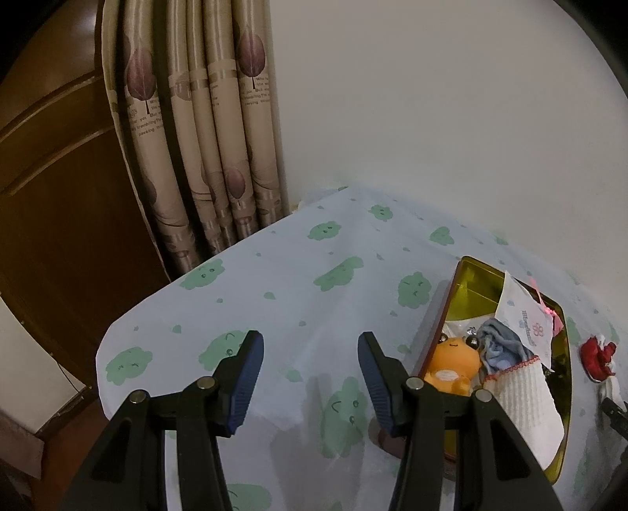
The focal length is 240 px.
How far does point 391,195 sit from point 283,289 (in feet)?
1.160

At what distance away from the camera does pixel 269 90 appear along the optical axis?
21.08 inches

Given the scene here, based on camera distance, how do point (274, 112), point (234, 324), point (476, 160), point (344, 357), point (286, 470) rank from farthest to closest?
1. point (274, 112)
2. point (476, 160)
3. point (234, 324)
4. point (344, 357)
5. point (286, 470)

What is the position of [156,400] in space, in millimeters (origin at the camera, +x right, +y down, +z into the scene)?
(-56, 47, 65)

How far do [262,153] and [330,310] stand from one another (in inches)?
21.13

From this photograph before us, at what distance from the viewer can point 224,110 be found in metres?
0.483

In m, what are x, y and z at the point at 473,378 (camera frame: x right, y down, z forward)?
(0.151, 0.099, 0.169)

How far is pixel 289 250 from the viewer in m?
0.347

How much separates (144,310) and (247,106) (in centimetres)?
55.6

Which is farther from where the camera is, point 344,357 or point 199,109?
point 199,109

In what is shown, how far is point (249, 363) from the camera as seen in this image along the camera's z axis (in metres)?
0.093

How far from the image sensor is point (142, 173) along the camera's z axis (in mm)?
432

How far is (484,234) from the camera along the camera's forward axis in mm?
376

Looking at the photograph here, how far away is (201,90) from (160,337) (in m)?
0.557

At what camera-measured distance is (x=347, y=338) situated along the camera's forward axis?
0.761 ft

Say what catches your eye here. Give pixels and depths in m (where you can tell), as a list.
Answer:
- mask [596,353]
- blue cloth [502,346]: 0.152 m
- white sachet [526,314]
- brown door [59,177]
- tin [455,283]: 0.224 m
- orange frog toy [455,361]: 0.160 m

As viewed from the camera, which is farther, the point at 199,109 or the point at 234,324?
the point at 199,109

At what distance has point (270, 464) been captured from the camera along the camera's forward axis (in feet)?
0.447
